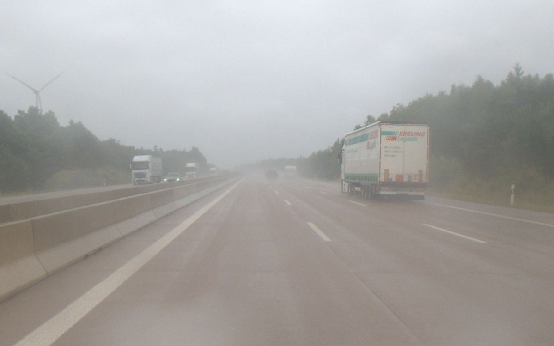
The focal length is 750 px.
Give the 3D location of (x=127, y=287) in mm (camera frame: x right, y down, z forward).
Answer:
(-1946, 1422, 9723)

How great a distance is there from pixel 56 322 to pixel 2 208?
9.19 metres

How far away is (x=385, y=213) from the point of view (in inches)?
1473

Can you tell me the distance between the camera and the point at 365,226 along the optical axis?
37.4m

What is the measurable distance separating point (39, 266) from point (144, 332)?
143 inches

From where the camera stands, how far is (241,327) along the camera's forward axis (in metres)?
7.28

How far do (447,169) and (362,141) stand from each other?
4450mm

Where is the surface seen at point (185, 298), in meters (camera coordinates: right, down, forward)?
(-1.09, 1.42, 8.87)

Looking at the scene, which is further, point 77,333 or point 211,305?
point 211,305

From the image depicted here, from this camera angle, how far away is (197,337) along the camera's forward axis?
684 cm

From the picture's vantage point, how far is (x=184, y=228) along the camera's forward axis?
19.4m

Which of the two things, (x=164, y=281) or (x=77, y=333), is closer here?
(x=77, y=333)

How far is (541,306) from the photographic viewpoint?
8549mm

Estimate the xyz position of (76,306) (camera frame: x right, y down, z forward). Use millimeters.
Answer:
(-2217, 1404, 8223)

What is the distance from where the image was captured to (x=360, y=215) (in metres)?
37.6

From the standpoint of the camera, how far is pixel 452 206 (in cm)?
3712

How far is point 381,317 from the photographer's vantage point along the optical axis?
26.0ft

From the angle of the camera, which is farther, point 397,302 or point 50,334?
point 397,302

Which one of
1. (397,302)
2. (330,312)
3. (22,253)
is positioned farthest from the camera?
(22,253)

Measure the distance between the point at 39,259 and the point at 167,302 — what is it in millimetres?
2555

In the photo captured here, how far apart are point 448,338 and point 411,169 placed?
102 ft

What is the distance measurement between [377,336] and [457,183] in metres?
31.0

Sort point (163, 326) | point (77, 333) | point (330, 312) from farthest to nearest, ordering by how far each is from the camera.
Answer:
point (330, 312)
point (163, 326)
point (77, 333)
